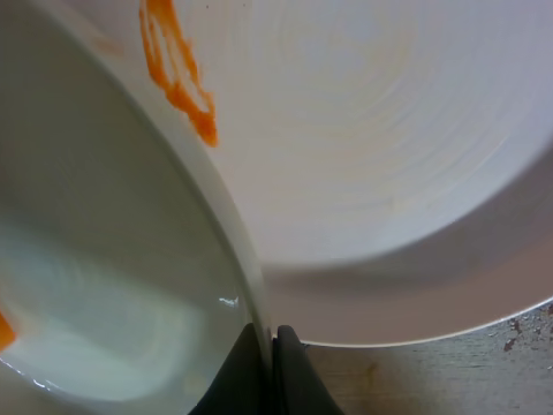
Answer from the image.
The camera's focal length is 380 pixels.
The 3D distance between the spot at pixel (236, 52) and the spot at pixel (327, 53) comes to 1.0 in.
The 3D distance between the spot at pixel (339, 151) and the spot at pixel (59, 197) comes to 3.4 in.
The 3D distance between the spot at pixel (225, 178) and the spot at pixel (492, 238) comes to 3.4 in.
The spot at pixel (492, 238) is at a depth of 4.5 in.
The distance between the lens and the spot at pixel (339, 151) is 4.7 in.
The camera is separated from the spot at pixel (236, 52) by 4.3 in.
In camera coordinates, the spot at pixel (327, 53) has a depth of 4.2 in.
